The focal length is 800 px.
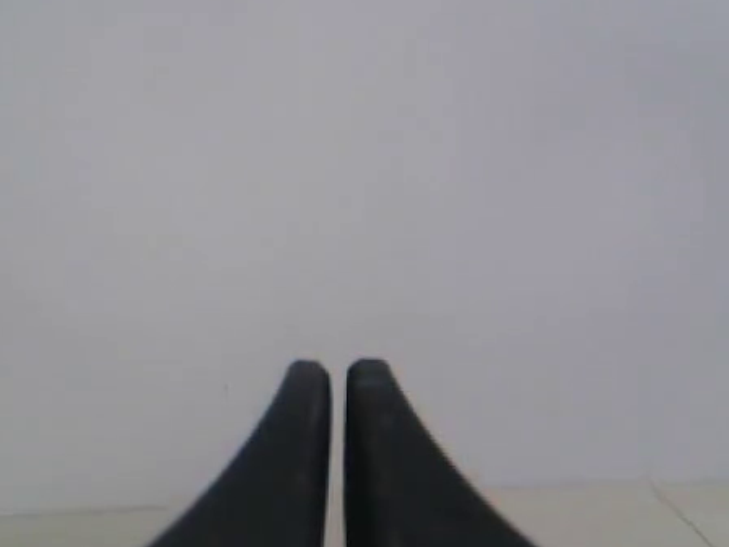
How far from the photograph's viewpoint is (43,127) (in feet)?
2.038

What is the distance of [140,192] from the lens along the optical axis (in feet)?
2.108

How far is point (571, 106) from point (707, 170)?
131 mm

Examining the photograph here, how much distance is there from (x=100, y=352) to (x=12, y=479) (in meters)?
0.134

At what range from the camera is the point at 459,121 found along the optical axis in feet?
2.139

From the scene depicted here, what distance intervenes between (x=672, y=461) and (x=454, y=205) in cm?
31.5

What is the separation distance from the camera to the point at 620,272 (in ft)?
2.304

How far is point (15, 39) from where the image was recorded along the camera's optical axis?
1.976 ft

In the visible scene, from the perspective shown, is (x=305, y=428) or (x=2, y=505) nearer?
(x=305, y=428)

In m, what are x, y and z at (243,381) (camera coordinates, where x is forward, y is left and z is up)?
(0.695, 0.104, -0.092)

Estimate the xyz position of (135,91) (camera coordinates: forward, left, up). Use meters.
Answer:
(0.621, 0.180, 0.143)

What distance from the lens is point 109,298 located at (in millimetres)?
663

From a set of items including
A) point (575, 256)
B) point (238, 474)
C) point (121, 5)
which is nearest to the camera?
point (238, 474)

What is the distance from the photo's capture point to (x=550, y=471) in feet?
2.461

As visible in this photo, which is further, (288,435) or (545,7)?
(545,7)

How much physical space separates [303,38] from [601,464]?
462mm

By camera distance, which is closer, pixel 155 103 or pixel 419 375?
pixel 155 103

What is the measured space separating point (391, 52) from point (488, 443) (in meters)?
0.356

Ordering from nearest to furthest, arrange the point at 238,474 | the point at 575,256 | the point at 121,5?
the point at 238,474
the point at 121,5
the point at 575,256

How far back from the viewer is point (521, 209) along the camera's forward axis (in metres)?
0.678

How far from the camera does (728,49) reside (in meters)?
0.657

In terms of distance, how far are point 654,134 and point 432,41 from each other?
0.205m

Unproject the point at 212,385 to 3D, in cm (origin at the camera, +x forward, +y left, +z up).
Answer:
(69.3, 13.0, -9.4)
